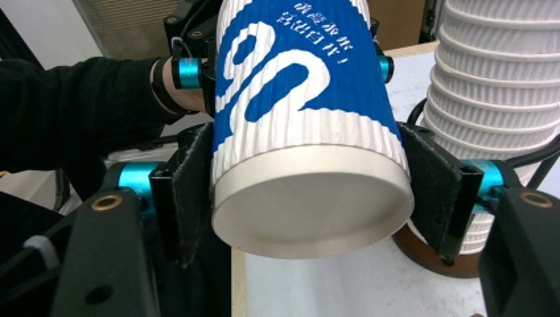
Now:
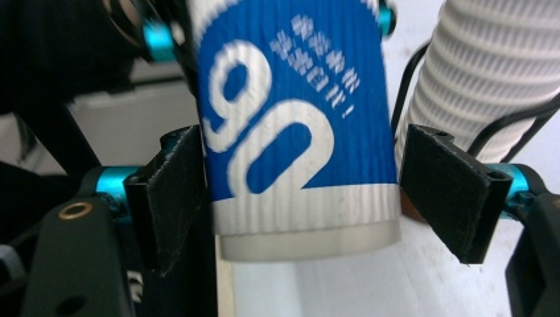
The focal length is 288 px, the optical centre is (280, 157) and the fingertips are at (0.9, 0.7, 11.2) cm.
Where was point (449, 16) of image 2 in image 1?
[438, 77]
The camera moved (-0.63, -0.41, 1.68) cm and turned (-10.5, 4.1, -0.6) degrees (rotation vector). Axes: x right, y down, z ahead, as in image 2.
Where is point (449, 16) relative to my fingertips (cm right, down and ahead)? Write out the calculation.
Same point in image 1: (438, 77)
Lens distortion: small
Corrected for the turn = (438, 77) rotated by (10.5, -4.1, 0.6) degrees = (423, 22)
Disparity in x = 423 - 449 = -26 px
Pixels from centre = 423 - 280 = 143 px
Depth = (focal length * move right - pixels from centre * move ahead) / disparity = (288 * (-0.63) - 143 * 1.68) / (-26) = (-181.44 - 240.24) / (-26) = -421.68 / (-26) = 16.2 cm
Right of the camera ≈ 9.6 cm
Down from the camera ≈ -8.1 cm
Offset = (right, down, depth) - fingertips = (9.6, -8.1, 16.2) - (0.9, 0.7, 11.2) = (8.7, -8.8, 5.0) cm
If I closed now, would that point be between the fingertips? no
